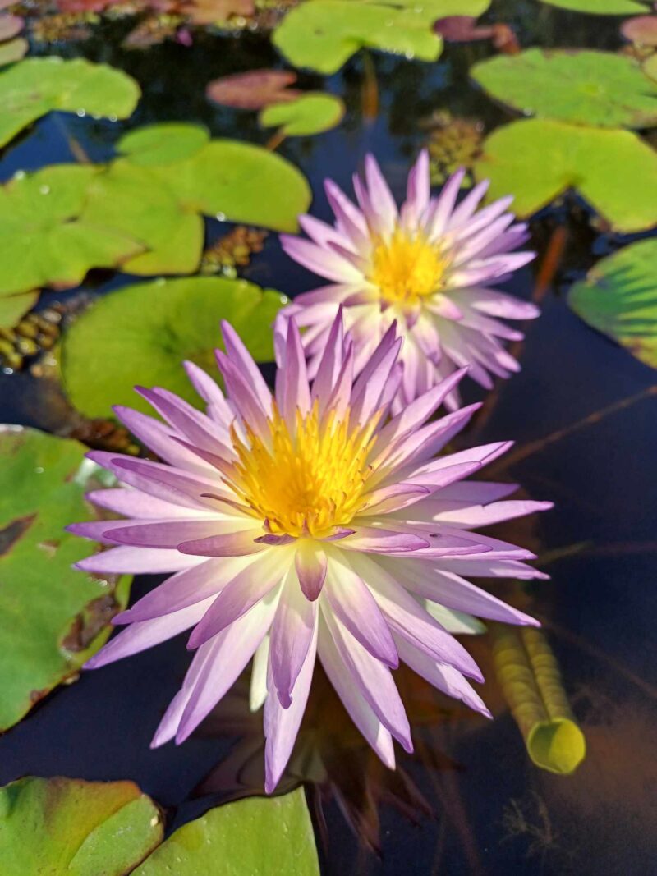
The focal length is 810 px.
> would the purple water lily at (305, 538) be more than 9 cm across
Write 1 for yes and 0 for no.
1
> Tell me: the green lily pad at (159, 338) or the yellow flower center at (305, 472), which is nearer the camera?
The yellow flower center.
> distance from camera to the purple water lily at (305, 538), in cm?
Roughly 24 cm.
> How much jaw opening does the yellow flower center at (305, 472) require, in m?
Roughly 0.04 m.
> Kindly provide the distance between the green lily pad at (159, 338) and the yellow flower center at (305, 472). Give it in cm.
Roughly 13 cm.
